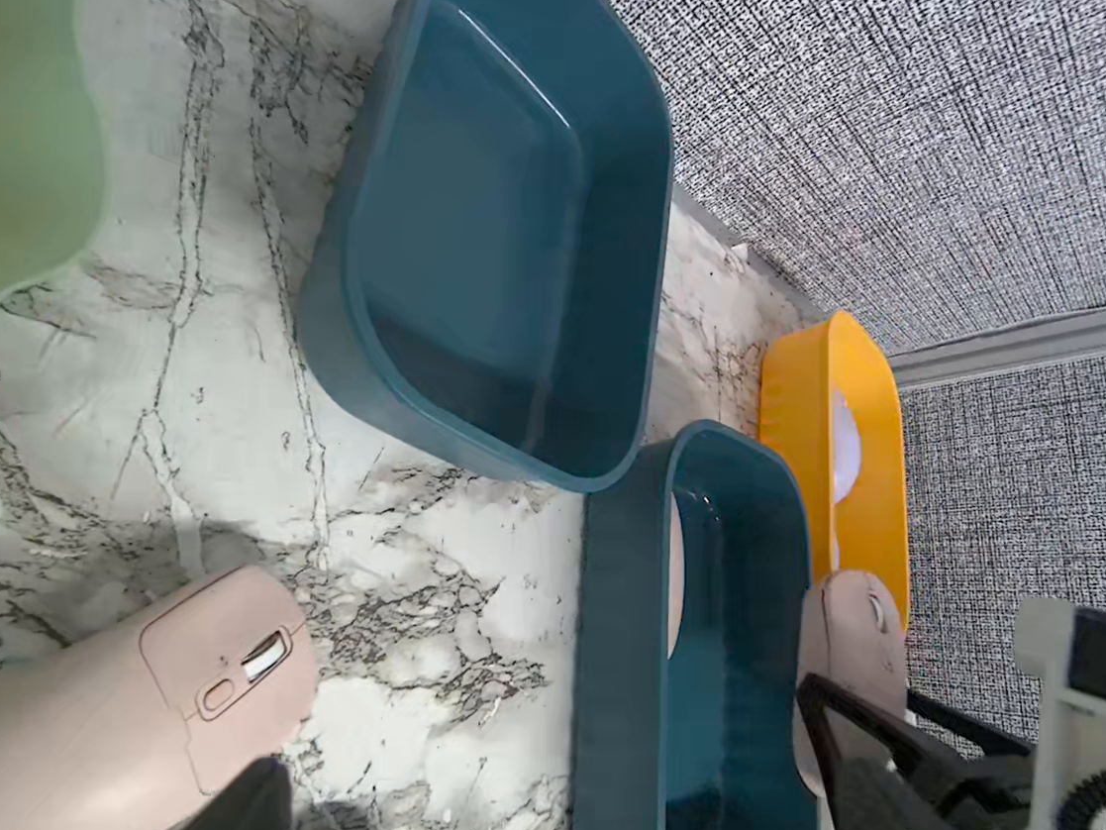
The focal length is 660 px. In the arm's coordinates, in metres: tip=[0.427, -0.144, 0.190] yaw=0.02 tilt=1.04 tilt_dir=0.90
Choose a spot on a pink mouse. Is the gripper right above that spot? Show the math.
Pink mouse: pixel (86, 749)
Spot straight below the gripper: (183, 695)
Gap right in the image ≈ -0.021 m
Gap up in the image ≈ -0.010 m
Image right, in the arm's axes = (cos(yaw), sin(yaw)) = (cos(0.02), sin(0.02)) = (1.000, 0.020)
Image up, in the arm's axes = (-sin(yaw), cos(yaw)) = (-0.020, 1.000)
Move = gap right * image right + gap up * image up = -0.021 * (1.000, 0.020) + (-0.010) * (-0.020, 1.000) = (-0.021, -0.010) m
Target = tip + move = (0.427, -0.144) + (-0.021, -0.010) = (0.406, -0.154) m
Length of the move = sqrt((-0.021)^2 + (-0.010)^2) = 0.023 m
Lined up (within 0.02 m)? 0.023 >= 0.02, so no
